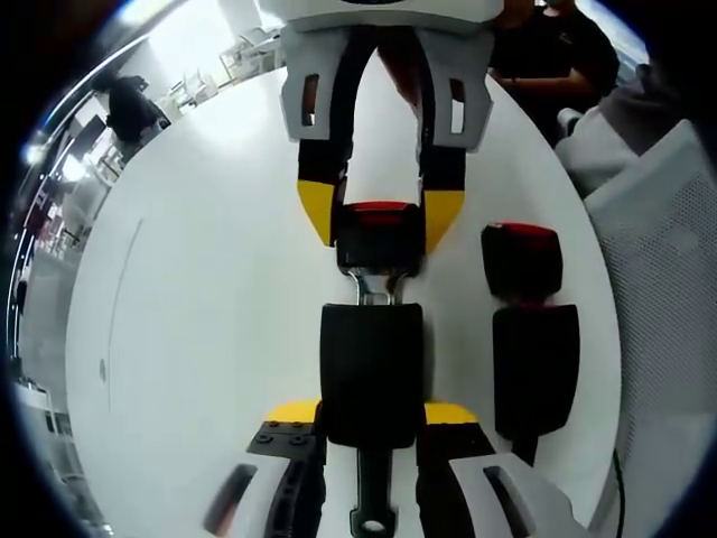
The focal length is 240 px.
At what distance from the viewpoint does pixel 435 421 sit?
3.13 inches

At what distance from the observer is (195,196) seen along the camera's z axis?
205 millimetres

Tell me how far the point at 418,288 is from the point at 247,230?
14.4 centimetres

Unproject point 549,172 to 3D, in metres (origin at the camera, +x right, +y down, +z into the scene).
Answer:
(0.182, -0.114, 0.167)

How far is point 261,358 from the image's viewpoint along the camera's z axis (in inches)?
5.60

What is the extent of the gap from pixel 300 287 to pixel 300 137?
95 mm

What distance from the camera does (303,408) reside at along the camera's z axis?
9.1 centimetres

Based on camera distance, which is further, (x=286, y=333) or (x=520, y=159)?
(x=520, y=159)

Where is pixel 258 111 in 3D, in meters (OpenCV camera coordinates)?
(-0.163, -0.255, 0.252)

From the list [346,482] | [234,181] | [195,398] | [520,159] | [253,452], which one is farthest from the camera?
[234,181]

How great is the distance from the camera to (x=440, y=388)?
0.126 meters

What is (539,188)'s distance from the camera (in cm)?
16.2

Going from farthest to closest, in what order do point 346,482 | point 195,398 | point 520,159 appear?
1. point 520,159
2. point 195,398
3. point 346,482

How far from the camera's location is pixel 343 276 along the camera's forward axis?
0.505 feet

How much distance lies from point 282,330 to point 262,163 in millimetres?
173

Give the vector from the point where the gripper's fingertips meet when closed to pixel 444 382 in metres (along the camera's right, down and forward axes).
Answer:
(0.041, -0.001, 0.011)

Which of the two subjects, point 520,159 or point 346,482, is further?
point 520,159

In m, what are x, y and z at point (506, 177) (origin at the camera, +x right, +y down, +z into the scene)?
(0.122, -0.094, 0.168)

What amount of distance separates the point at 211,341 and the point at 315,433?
0.416ft

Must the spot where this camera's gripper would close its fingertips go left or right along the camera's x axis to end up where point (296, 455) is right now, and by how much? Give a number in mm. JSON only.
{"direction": "left", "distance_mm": 26}

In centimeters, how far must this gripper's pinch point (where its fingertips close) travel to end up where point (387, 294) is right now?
6.0

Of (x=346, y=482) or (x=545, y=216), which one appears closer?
(x=346, y=482)

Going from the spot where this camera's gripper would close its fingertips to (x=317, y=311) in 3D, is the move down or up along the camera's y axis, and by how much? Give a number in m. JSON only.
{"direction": "up", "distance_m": 0.042}

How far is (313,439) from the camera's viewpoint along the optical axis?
0.068 metres

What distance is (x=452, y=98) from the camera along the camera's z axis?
78 millimetres

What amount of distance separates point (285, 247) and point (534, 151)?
0.871 ft

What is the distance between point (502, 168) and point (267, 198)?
0.697 feet
